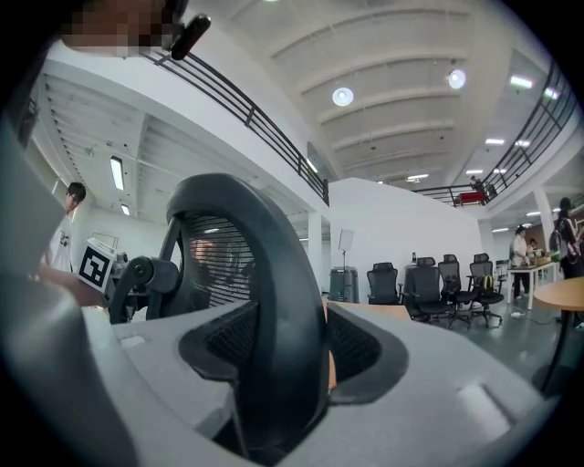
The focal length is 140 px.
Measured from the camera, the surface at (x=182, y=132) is 120 centimetres away.
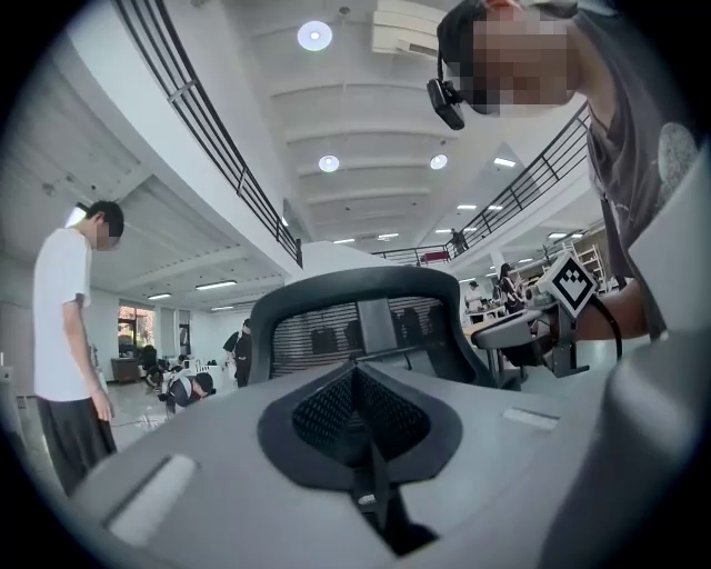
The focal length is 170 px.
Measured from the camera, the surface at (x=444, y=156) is 362 centimetres away.
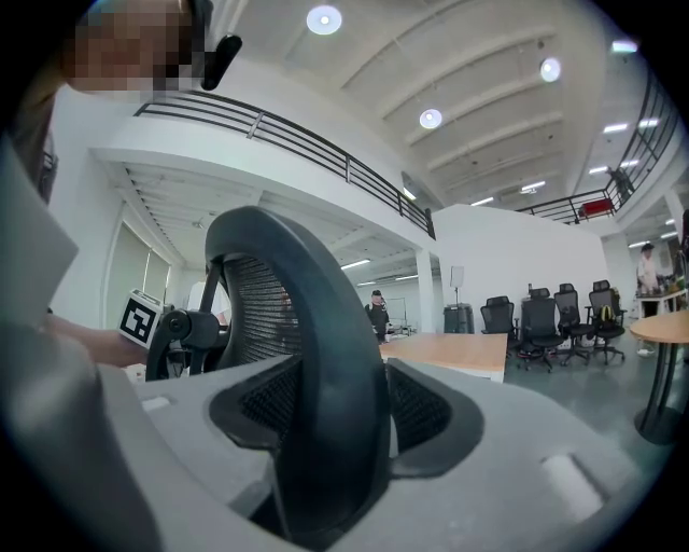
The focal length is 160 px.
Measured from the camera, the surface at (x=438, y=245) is 401 centimetres away.
